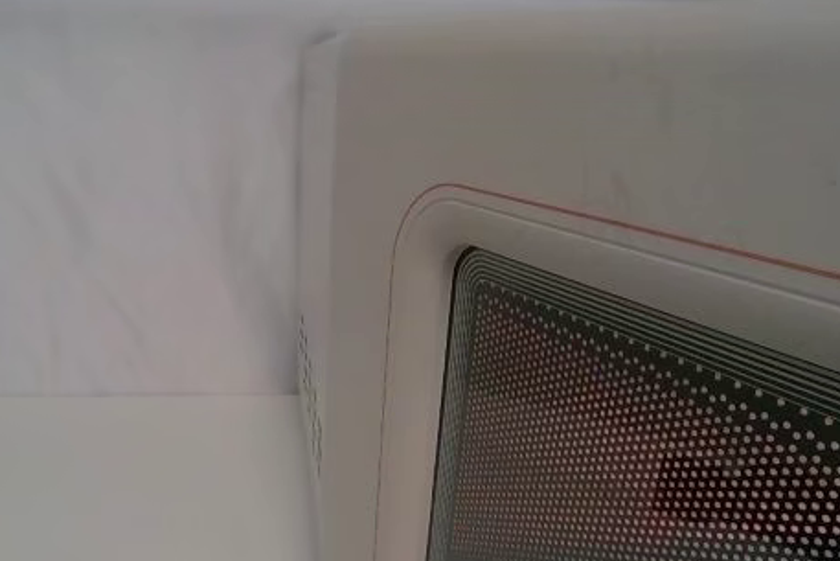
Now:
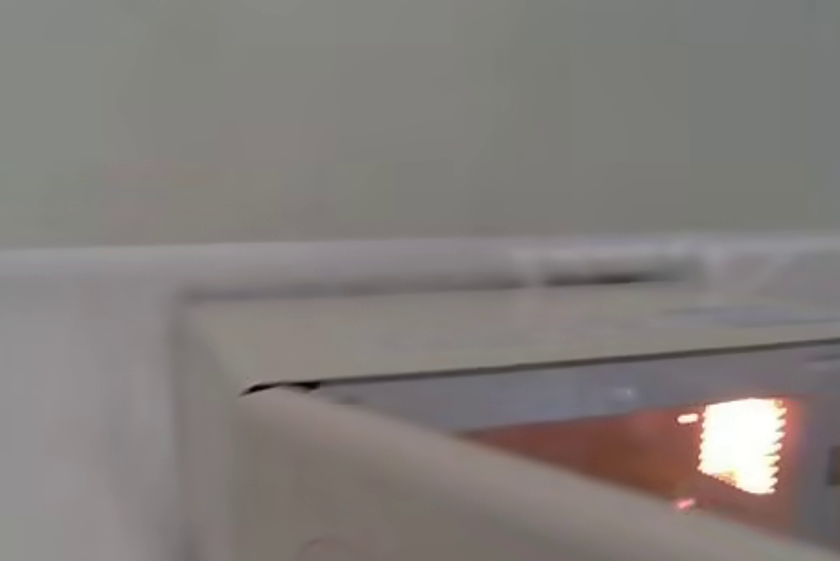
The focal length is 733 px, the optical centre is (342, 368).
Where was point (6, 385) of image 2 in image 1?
[118, 128]
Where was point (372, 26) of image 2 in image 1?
out of view
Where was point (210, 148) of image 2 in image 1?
out of view
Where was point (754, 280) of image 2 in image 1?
out of view
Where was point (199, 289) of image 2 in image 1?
[329, 35]
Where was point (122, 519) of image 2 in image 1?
[230, 291]
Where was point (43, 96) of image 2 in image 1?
out of view
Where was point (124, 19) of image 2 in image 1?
out of view
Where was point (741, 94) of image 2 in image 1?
out of view
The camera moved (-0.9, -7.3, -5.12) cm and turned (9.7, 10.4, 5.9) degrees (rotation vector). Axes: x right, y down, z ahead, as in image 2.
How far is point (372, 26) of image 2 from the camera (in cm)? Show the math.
Same point in image 1: out of view, so can't triangulate
Depth ≈ 61.1 cm
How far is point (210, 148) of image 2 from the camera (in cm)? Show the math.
Same point in image 1: out of view, so can't triangulate
Depth ≈ 59.0 cm
